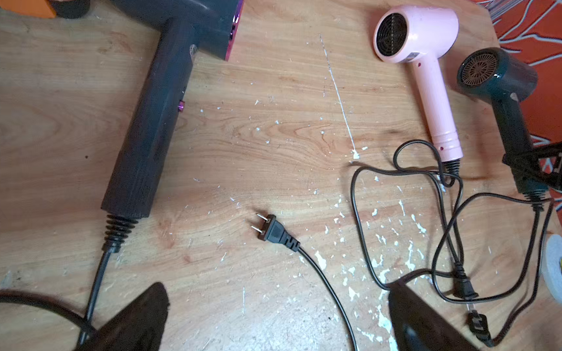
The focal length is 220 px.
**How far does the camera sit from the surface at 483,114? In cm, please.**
Looks like 46.4cm.

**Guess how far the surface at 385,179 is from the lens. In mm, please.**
Roughly 318mm.

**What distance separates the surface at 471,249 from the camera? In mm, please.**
I'd say 365mm.

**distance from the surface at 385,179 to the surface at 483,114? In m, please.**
About 0.335m, straight-line.

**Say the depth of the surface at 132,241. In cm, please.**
Estimated at 18.7cm.

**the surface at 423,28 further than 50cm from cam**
no

